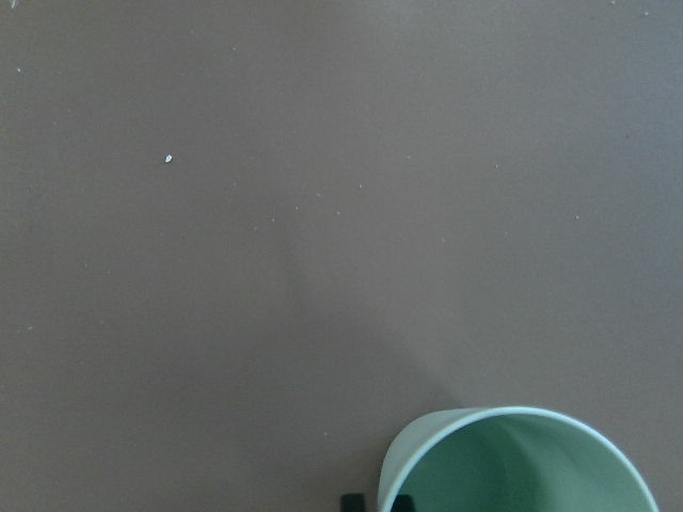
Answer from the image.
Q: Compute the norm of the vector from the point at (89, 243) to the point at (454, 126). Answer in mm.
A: 175 millimetres or so.
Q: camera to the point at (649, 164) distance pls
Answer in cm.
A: It's roughly 23.3 centimetres from the lens.
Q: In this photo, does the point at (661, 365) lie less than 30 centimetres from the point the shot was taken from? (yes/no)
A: yes
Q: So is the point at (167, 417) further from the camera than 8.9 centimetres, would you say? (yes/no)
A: yes
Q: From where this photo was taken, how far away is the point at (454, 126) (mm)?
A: 234 millimetres.
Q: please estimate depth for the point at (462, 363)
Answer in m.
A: Depth: 0.215 metres.
